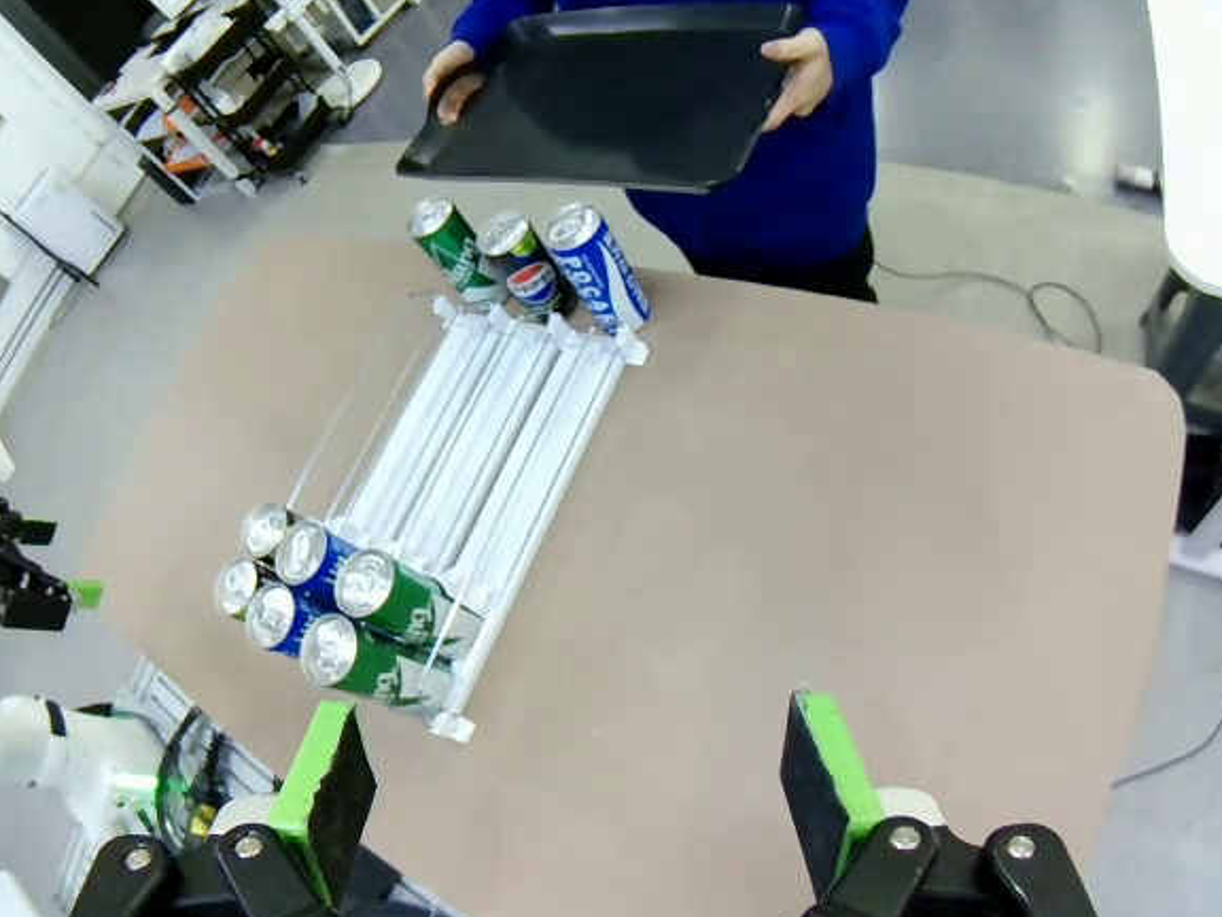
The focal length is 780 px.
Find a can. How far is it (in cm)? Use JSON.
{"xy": [584, 245], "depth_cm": 61.5}
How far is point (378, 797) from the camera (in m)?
0.612
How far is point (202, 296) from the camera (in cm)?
263.7
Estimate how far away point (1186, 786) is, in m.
1.000
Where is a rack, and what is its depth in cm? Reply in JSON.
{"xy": [480, 414], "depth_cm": 73.4}
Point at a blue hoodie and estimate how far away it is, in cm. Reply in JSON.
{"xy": [792, 213], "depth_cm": 85.2}
